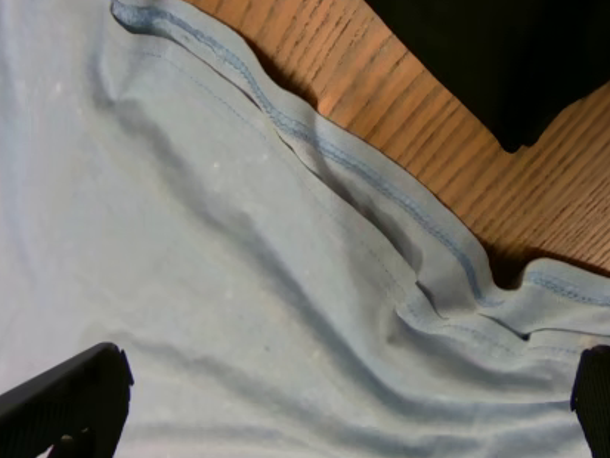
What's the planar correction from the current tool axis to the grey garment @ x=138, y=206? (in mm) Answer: 108 millimeters to the left; 34 millimeters down.
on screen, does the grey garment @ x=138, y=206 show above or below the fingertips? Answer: Above.
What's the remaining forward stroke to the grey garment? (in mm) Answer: Around 143 millimeters.
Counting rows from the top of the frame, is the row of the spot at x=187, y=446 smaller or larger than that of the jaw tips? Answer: Larger.
